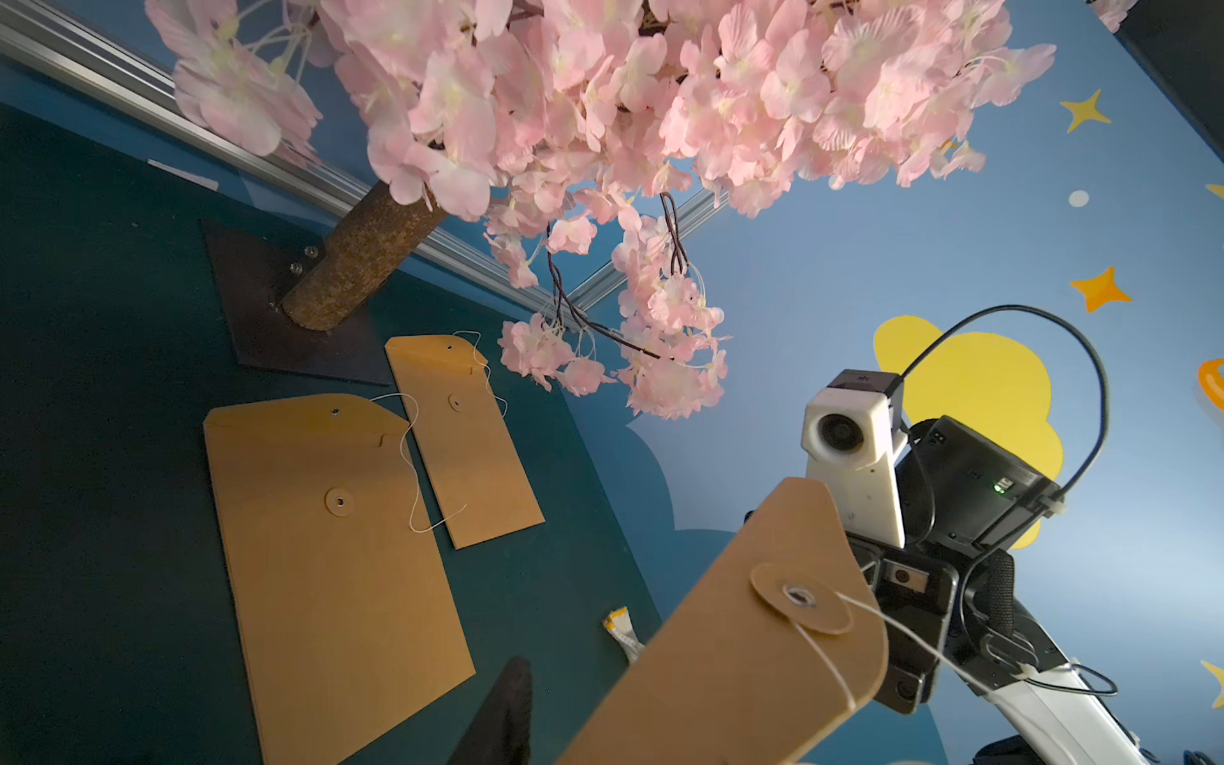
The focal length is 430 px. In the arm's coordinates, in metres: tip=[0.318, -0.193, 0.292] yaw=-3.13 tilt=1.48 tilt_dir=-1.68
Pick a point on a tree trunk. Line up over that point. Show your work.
Tree trunk: at (380, 232)
Where the gripper would land: (604, 659)
Gap right in the image ≈ -0.115 m
Gap up in the image ≈ 0.315 m
Image right, in the arm's axes = (cos(yaw), sin(yaw)) = (cos(-3.13), sin(-3.13)) = (-1.000, -0.012)
Image up, in the arm's axes = (-sin(yaw), cos(yaw)) = (0.012, -1.000)
Move = gap right × image right + gap up × image up = -0.115 × (-1.000, -0.012) + 0.315 × (0.012, -1.000) = (0.119, -0.314) m
Target = tip + move = (0.318, -0.193) + (0.119, -0.314) = (0.437, -0.507) m
Distance to move = √(0.119² + (-0.314)²) = 0.336 m
Lined up before moving (within 0.02 m)? 0.336 ≥ 0.02, so no
